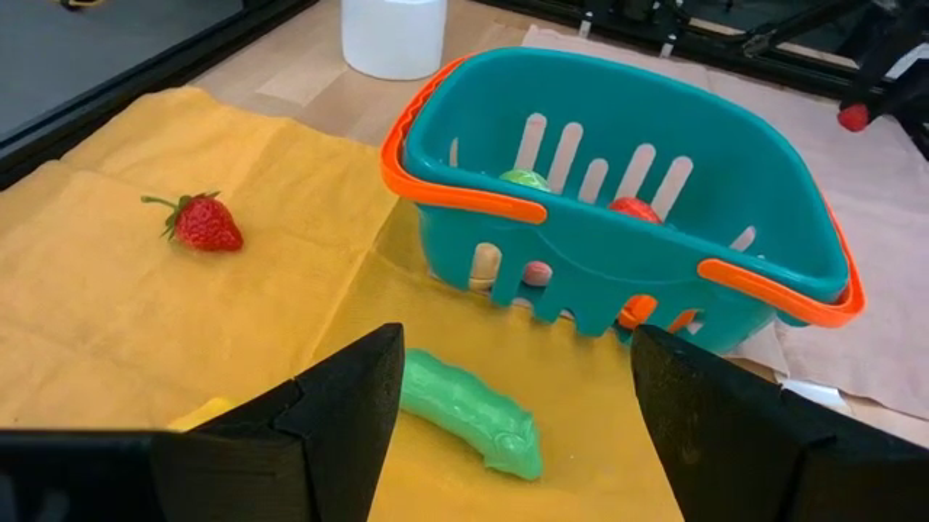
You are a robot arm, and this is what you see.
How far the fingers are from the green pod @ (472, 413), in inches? roughly 4.3 inches
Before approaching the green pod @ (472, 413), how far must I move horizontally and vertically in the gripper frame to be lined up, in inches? You'd move 0.4 inches left and 3.0 inches down.
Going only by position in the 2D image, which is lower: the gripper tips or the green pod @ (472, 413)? The green pod @ (472, 413) is lower in the 2D image.
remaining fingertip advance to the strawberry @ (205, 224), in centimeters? Around 15.8 centimeters to go.
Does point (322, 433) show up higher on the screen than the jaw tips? No.
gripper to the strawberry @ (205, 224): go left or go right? Left, no doubt.
